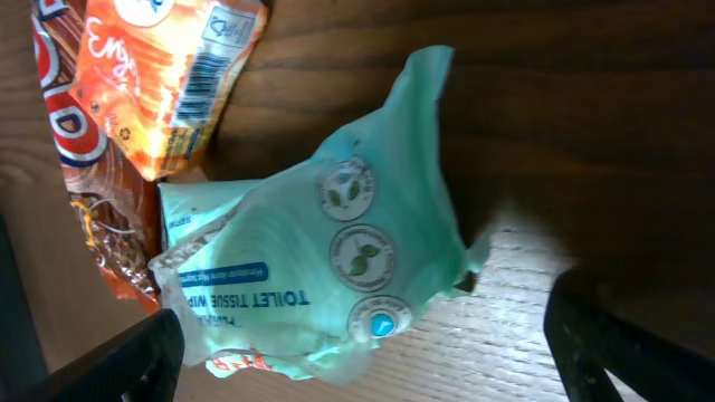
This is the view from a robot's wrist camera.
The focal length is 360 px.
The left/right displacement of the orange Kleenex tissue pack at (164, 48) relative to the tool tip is 5.6cm to the left.
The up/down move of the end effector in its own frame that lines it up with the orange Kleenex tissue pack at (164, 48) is 6.8cm up.
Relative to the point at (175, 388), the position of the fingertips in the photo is higher.
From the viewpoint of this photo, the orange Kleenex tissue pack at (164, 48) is 10.7cm away.
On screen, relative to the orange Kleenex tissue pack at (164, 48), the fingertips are lower.
